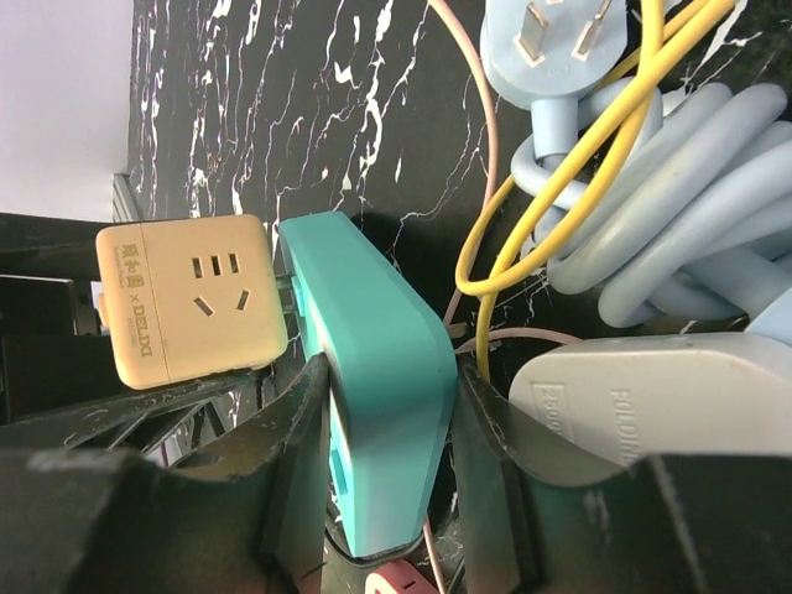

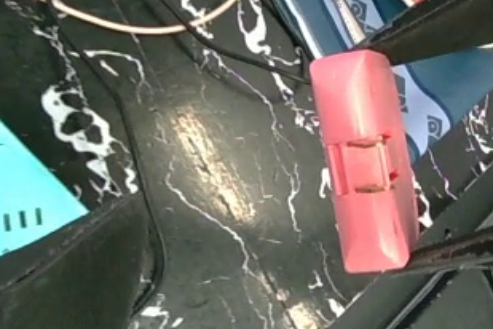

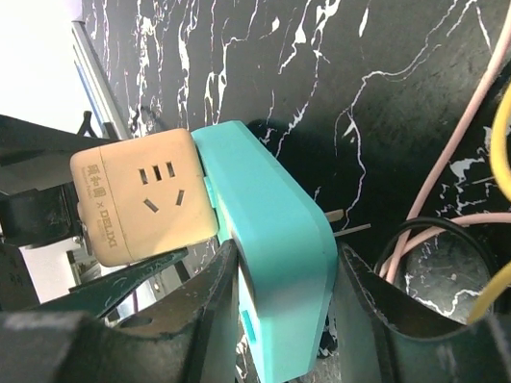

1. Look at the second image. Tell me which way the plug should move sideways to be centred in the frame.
left
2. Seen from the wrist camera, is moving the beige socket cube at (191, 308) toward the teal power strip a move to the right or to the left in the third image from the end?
right
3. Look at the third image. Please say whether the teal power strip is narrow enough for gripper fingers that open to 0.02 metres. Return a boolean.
false
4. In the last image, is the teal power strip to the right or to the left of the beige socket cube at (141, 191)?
right
